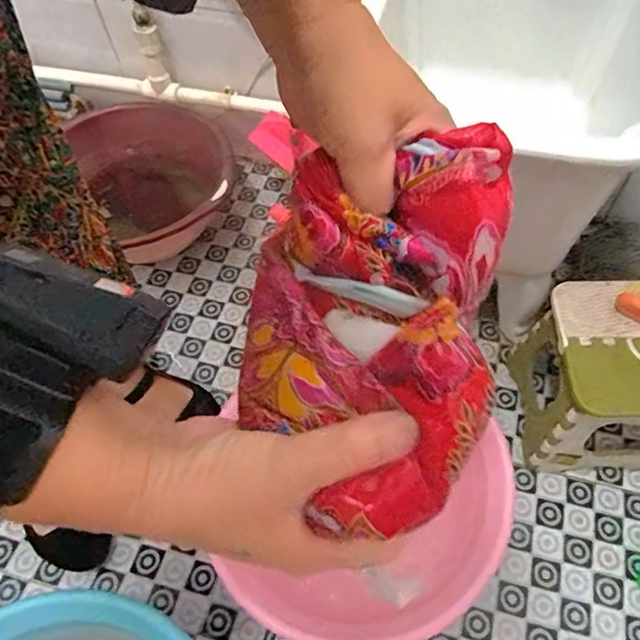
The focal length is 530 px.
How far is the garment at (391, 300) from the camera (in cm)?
21.8
